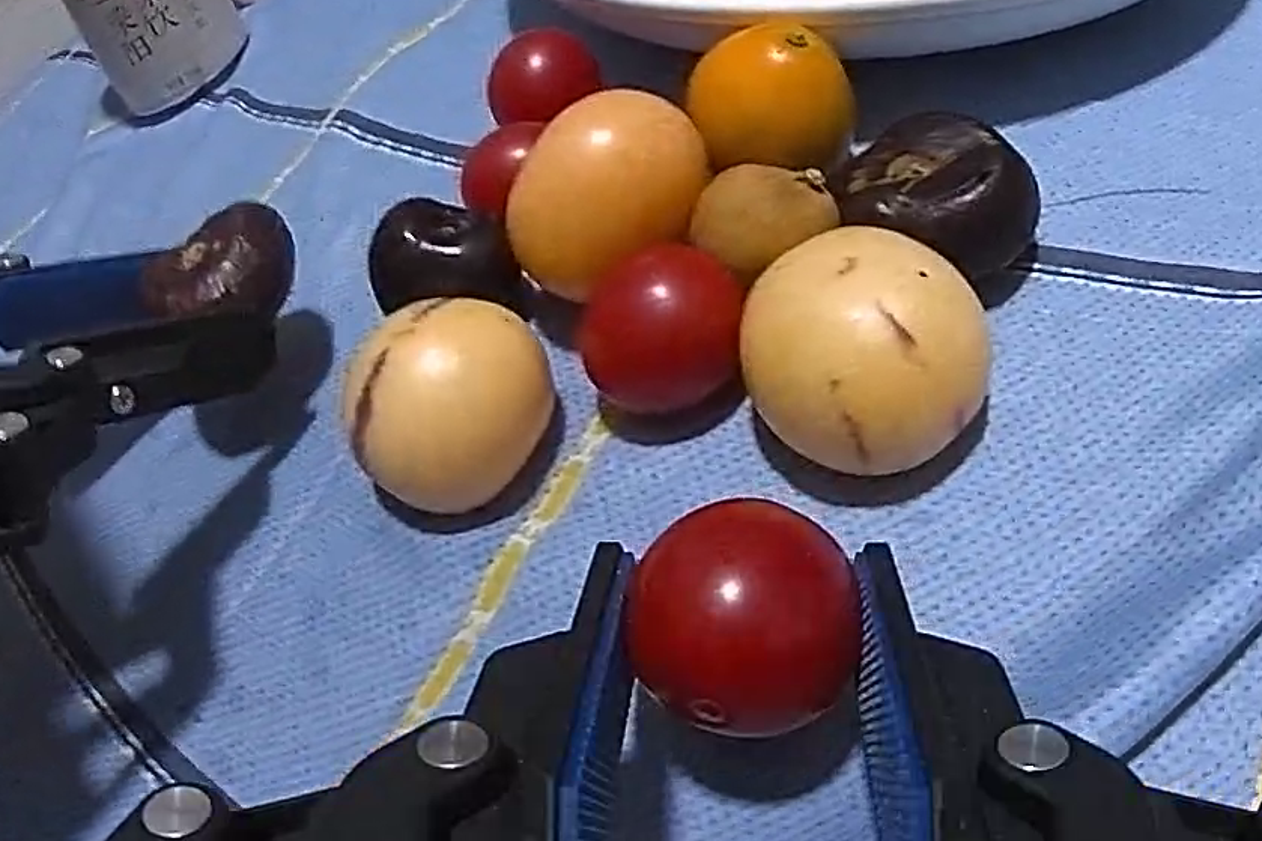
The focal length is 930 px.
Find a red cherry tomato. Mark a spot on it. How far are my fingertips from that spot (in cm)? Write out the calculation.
Where the fingertips would meet: pixel (753, 593), depth ≈ 12.9 cm
Red cherry tomato: pixel (740, 614), depth ≈ 10.2 cm
Forward = object depth - fingertip depth = 10.2 - 12.9 = -2.7 cm
Right of the fingertips ≈ -0.2 cm
Down from the fingertips ≈ -0.5 cm
Straight-line distance = sqrt(forward^2 + right^2 + down^2) = sqrt((-2.7)^2 + (-0.2)^2 + (-0.5)^2) = 2.8 cm
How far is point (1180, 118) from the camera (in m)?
0.202
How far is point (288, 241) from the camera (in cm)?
18.6
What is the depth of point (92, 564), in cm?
17.8
